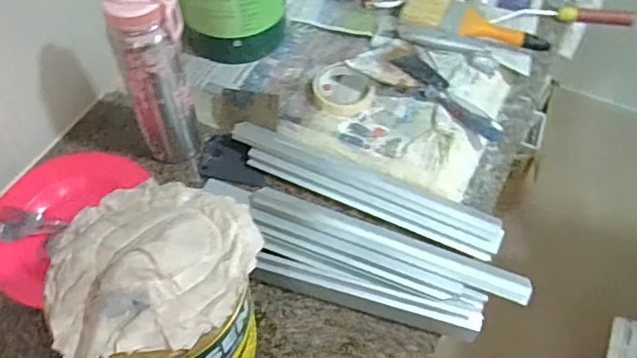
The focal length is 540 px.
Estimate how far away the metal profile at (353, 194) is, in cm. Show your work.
Edge pixels: (231, 135), (501, 244)
Actual size ≈ 37.8 cm
Size in pixels = √((501 − 231)² + (244 − 135)²) = 291 px
Distance from the camera = focal length × actual size ÷ size in pixels = 540 × 37.8 ÷ 291 = 70.1 cm
